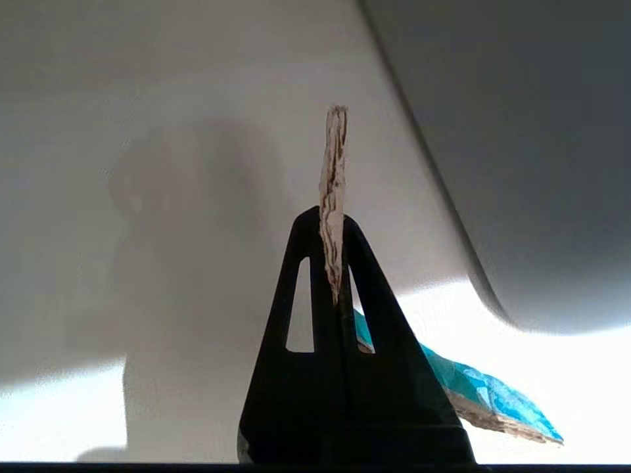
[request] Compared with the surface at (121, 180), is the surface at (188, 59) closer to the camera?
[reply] No.
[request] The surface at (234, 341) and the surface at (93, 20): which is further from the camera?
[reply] The surface at (93, 20).
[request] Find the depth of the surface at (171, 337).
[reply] 7.1 inches.
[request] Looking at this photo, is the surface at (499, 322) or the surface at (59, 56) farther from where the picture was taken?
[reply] The surface at (59, 56).
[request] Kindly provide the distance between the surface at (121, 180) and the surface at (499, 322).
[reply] 7.5 inches.
